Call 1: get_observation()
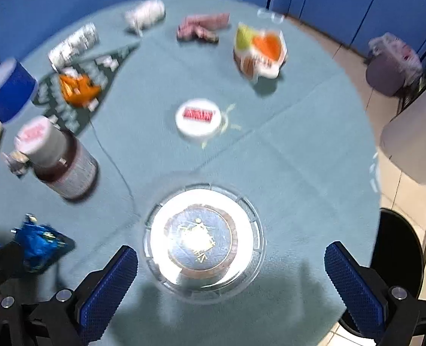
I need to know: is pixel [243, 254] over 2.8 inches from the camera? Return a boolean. True
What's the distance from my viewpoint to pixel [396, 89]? 36.5 inches
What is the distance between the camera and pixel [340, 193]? 6.7 inches
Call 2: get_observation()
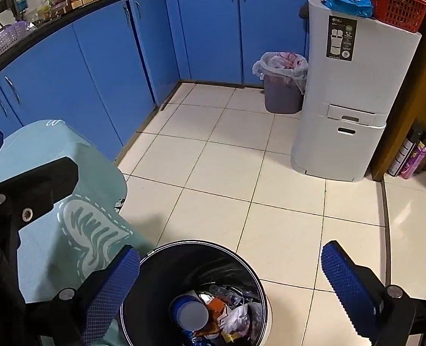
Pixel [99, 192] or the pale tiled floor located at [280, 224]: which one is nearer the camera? Pixel [99, 192]
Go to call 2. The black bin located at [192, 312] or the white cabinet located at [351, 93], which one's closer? The black bin
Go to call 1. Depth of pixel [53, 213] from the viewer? 6.5 inches
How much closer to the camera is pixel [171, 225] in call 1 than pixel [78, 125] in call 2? 26.6 inches
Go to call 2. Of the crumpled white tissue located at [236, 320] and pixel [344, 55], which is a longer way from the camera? Pixel [344, 55]
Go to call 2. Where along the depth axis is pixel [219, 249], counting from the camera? 13.2 inches
